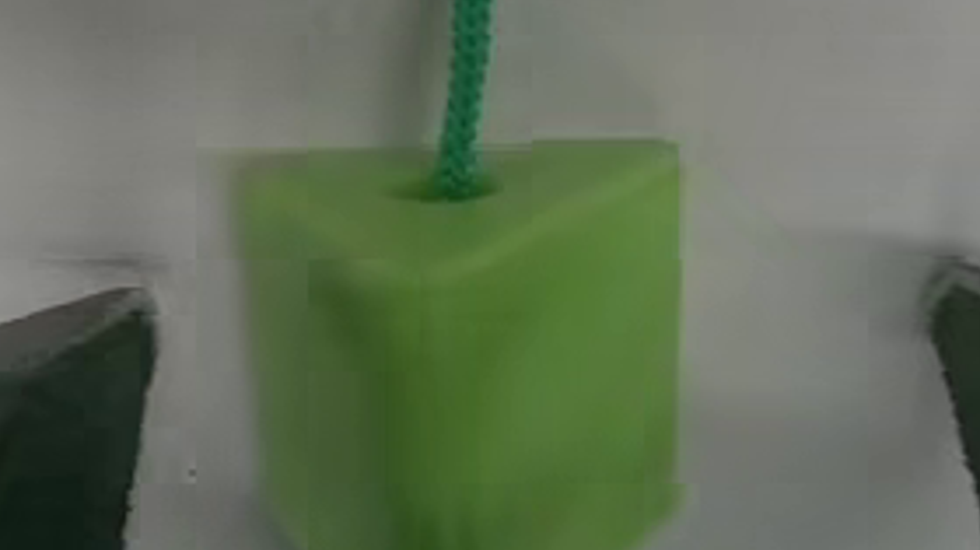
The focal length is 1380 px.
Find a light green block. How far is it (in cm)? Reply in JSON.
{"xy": [463, 359], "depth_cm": 8.1}
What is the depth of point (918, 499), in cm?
10.6
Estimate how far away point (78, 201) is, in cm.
10.5
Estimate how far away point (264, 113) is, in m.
0.102
